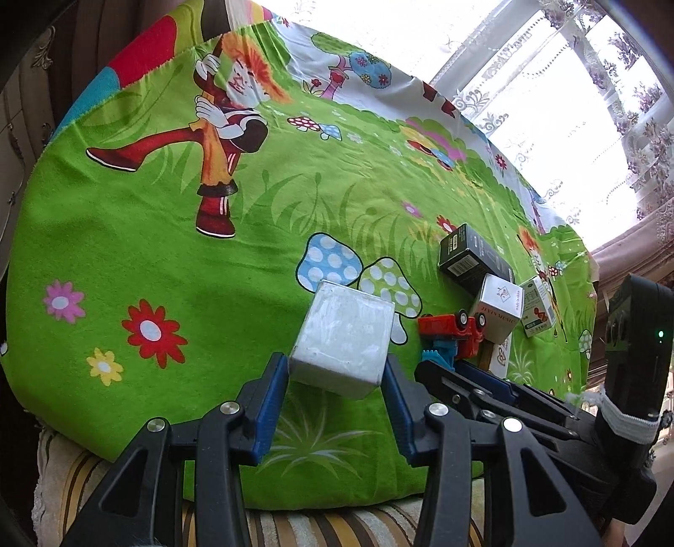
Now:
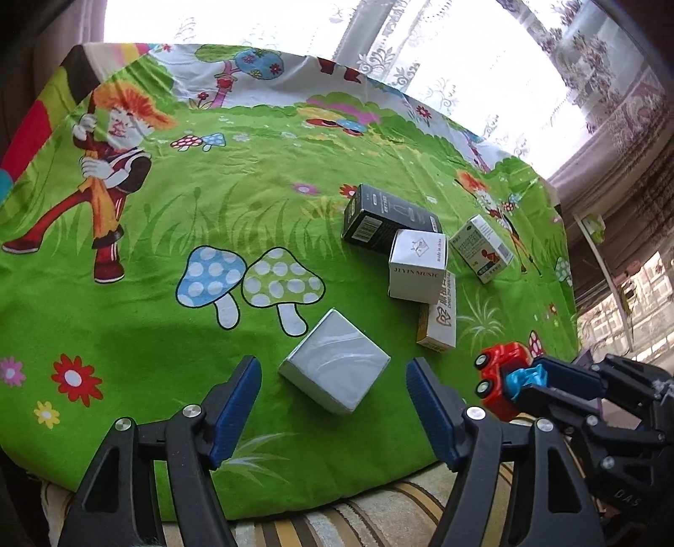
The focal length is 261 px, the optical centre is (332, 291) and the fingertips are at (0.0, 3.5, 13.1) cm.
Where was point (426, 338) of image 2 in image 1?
[487, 371]
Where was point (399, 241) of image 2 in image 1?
[488, 284]
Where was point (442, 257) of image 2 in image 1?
[519, 307]
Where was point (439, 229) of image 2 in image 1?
[514, 282]
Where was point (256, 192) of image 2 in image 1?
[372, 198]
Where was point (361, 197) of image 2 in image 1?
[466, 236]
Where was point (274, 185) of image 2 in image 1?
[387, 197]
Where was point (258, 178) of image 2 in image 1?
[373, 184]
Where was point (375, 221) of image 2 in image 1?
[473, 261]
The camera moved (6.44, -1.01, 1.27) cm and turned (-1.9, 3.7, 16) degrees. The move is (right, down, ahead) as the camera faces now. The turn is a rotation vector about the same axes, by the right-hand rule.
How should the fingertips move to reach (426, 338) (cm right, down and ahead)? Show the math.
In image 1: (487, 371)
Lens distortion: too large to triangulate
Estimated depth: about 18.7 cm
Right of the camera: about 7.1 cm
Down from the camera: about 3.6 cm
Offset = (right, down, depth) - fingertips = (7.1, 3.6, 18.7) - (0.0, 3.5, 13.1) = (7.1, 0.1, 5.6) cm
Is that point where the fingertips would close? no
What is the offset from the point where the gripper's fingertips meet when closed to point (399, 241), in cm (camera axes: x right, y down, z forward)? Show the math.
In image 1: (488, 284)
Lens distortion: too large to triangulate
Estimated depth: about 19.2 cm
Right of the camera: about 5.2 cm
Down from the camera: about -3.8 cm
Offset = (right, down, depth) - fingertips = (5.2, -3.8, 19.2) - (0.0, 3.5, 13.1) = (5.2, -7.3, 6.1) cm
Is that point where the fingertips would close? no
